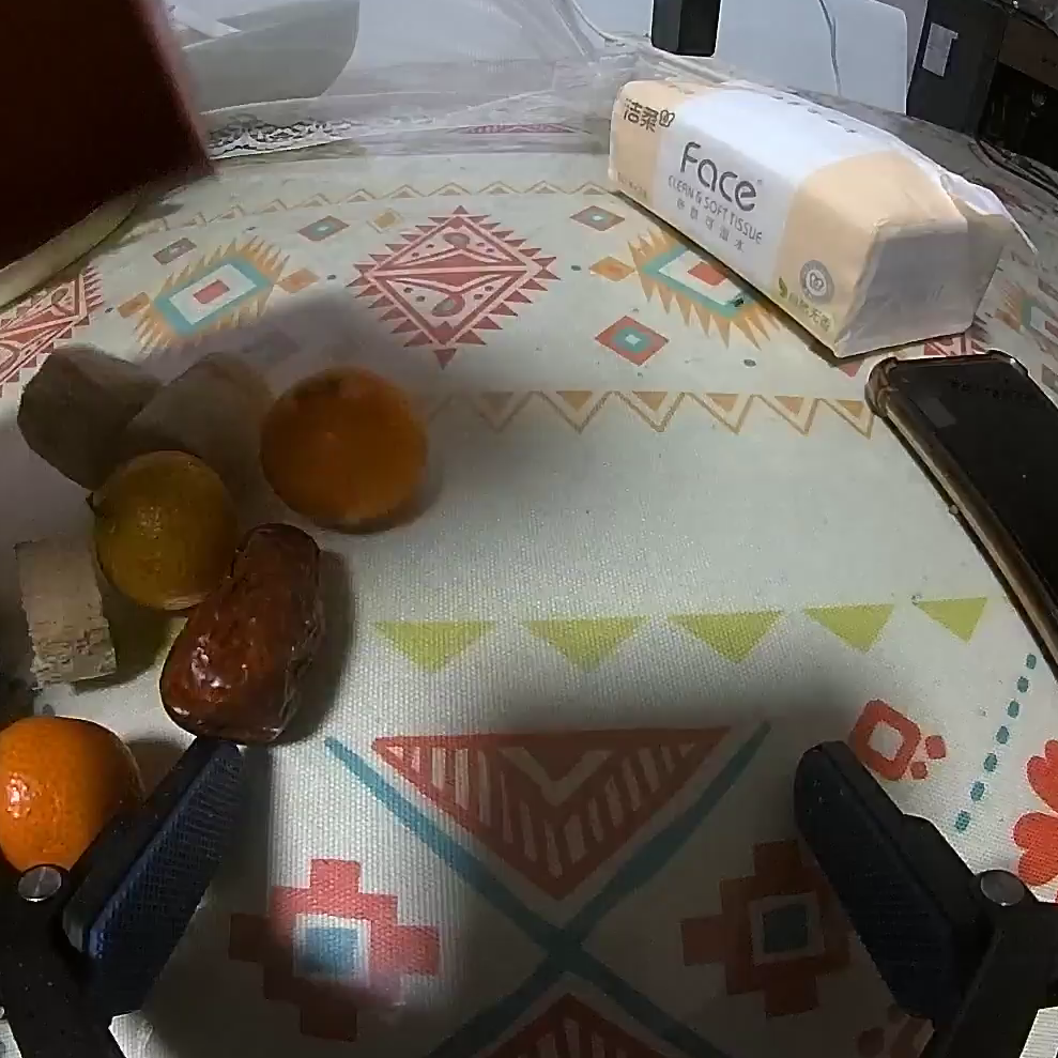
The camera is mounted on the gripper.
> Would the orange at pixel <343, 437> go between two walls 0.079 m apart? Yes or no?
yes
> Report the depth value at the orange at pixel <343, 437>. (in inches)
4.9
